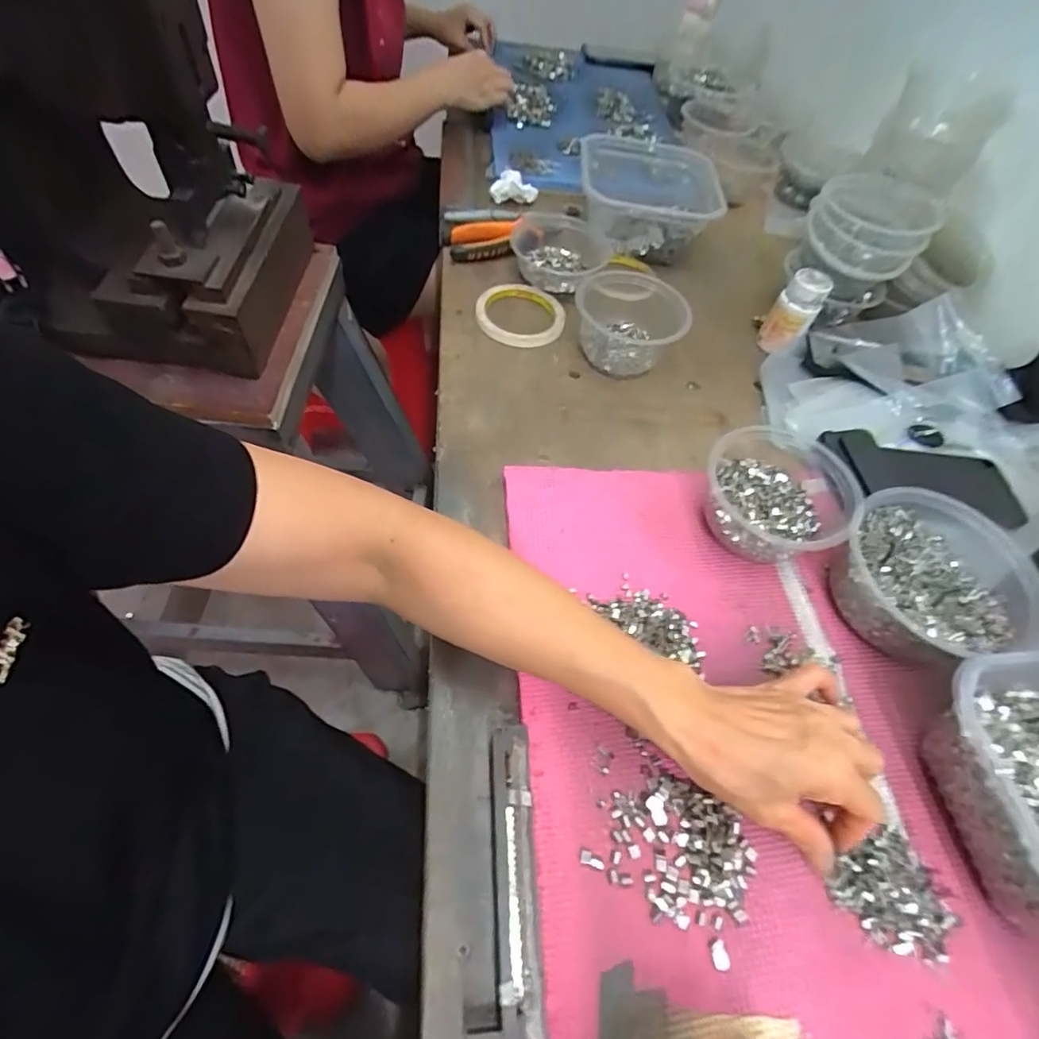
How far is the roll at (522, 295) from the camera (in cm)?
59.0
